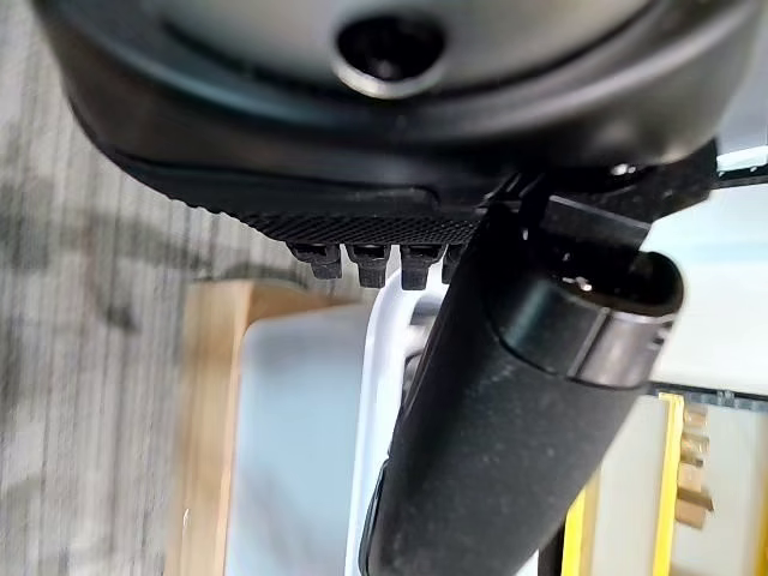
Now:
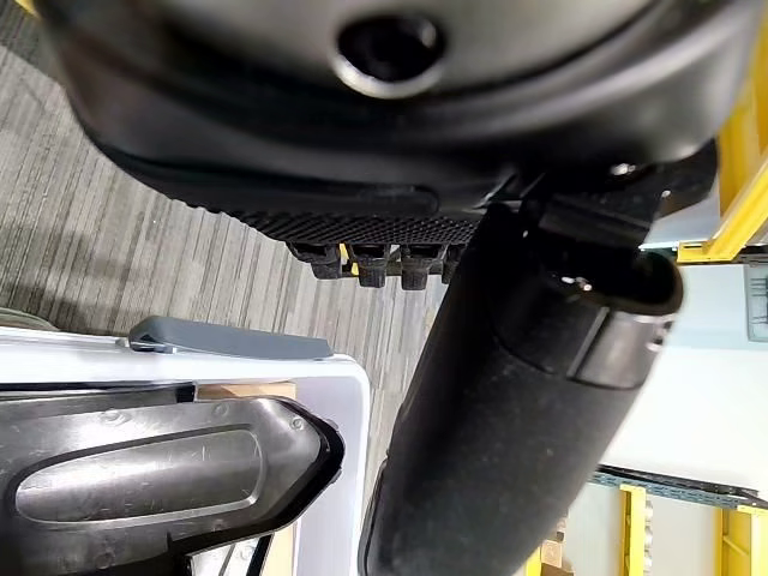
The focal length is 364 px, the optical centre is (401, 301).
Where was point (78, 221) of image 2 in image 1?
hidden
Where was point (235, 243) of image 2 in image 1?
hidden
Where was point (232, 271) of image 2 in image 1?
hidden
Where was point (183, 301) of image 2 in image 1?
hidden
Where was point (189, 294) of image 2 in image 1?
hidden
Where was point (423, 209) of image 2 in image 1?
on the gripper
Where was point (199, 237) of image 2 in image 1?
hidden
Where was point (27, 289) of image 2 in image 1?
[278, 268]
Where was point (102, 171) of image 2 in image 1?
hidden
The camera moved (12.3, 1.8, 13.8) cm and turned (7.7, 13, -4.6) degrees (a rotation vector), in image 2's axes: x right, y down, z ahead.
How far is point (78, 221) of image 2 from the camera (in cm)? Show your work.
Match in image 1: hidden, so can't triangulate
Depth by eye: about 53.9 cm
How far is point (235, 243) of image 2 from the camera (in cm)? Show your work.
Match in image 1: hidden, so can't triangulate
Depth by eye: about 77.5 cm
